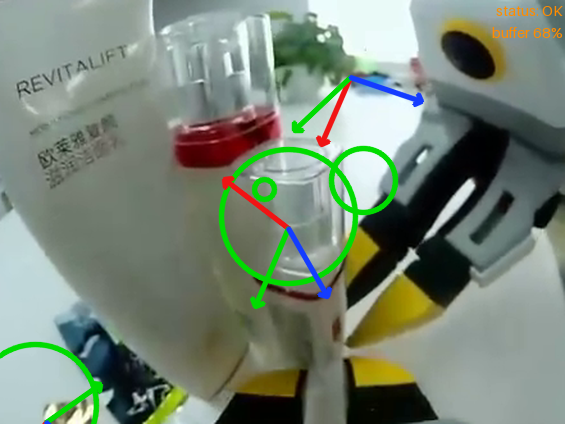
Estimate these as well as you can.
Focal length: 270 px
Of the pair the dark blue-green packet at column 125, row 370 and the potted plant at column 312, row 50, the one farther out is the potted plant.
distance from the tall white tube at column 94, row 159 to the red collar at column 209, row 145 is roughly 1.4 inches
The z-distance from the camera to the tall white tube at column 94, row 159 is 2.1 inches.
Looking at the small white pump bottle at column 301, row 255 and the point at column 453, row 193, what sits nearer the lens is the small white pump bottle at column 301, row 255.
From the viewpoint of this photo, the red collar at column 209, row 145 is 3.2 inches away.
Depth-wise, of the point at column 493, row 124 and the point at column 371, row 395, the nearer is the point at column 371, row 395.
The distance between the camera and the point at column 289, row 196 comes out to 2.7 inches.
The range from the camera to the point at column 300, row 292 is 3.1 inches.
